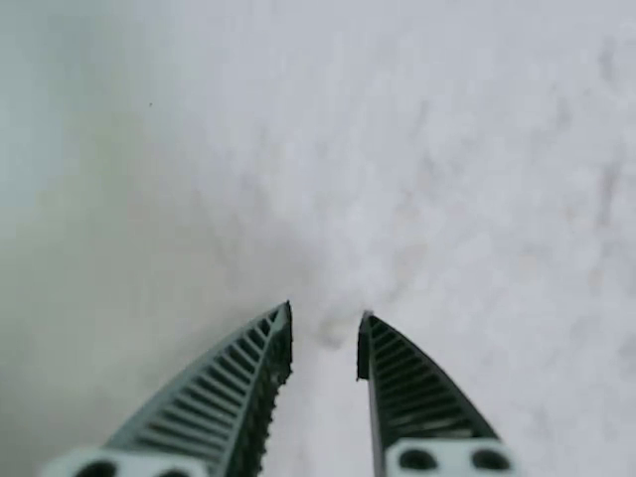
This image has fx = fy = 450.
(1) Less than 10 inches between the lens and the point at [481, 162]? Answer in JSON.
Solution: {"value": true}
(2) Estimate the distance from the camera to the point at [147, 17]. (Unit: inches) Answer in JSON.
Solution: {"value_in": 5.7}
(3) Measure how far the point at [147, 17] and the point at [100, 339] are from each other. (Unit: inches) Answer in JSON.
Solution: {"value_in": 4.1}
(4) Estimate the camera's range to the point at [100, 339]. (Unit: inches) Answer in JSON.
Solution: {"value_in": 5.8}
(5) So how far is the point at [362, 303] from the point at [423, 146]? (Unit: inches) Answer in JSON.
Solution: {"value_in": 2.1}
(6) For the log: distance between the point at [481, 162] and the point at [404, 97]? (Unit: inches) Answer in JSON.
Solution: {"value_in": 1.2}
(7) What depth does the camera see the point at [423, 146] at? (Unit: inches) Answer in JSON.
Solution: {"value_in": 5.5}
